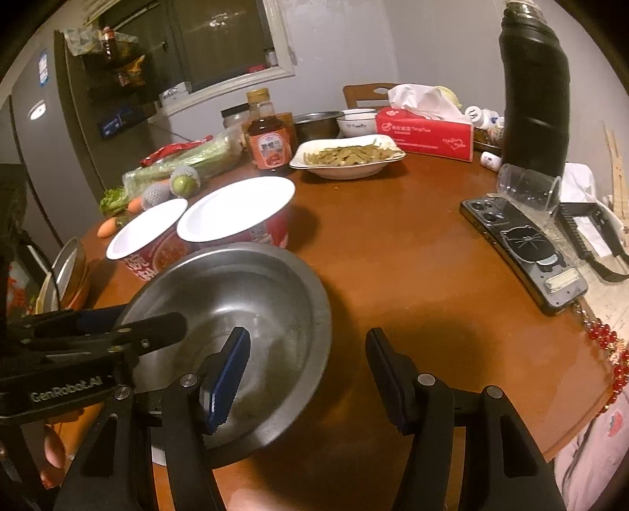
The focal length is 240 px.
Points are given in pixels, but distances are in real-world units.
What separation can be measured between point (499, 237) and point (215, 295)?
9.58 inches

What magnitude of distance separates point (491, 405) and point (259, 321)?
0.143 m

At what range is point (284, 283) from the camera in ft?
0.482

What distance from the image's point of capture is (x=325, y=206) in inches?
10.69

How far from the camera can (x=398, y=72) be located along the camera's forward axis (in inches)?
39.59

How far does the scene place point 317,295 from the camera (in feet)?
0.393

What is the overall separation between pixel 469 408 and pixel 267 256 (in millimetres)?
134

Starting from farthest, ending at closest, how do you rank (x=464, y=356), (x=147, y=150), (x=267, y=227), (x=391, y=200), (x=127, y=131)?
(x=147, y=150) > (x=127, y=131) > (x=391, y=200) > (x=267, y=227) > (x=464, y=356)

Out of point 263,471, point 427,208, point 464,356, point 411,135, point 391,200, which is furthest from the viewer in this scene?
point 411,135

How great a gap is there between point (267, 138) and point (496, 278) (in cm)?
33.7

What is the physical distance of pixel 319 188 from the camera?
0.311 m

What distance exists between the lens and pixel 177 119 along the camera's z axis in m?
1.077

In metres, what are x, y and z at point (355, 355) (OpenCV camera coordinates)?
(0.027, 0.051, 0.136)

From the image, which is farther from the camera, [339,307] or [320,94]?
[320,94]

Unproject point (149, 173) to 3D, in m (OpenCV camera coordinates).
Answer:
(-0.346, -0.205, 0.408)

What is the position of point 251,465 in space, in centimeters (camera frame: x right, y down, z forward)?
(-3.1, 10.3, 9.4)

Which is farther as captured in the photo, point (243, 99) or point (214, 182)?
point (243, 99)

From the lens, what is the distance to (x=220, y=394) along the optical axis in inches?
2.79

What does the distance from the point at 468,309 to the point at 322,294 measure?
0.347ft

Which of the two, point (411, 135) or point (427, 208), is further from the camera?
point (411, 135)

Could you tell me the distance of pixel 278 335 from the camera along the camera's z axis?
0.151m

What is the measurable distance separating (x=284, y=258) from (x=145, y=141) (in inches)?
59.15

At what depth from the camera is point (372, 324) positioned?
14.9cm
